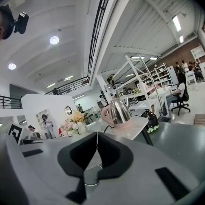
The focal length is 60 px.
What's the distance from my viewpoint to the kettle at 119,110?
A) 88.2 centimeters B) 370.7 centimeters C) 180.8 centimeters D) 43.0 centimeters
D
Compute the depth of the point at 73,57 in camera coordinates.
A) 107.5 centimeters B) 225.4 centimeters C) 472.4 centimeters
C
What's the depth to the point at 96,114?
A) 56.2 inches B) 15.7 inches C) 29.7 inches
C
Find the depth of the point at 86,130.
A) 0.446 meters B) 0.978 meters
A
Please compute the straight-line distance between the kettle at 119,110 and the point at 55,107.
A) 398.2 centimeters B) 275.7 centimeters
A
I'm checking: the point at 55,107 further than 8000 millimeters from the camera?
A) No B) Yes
A
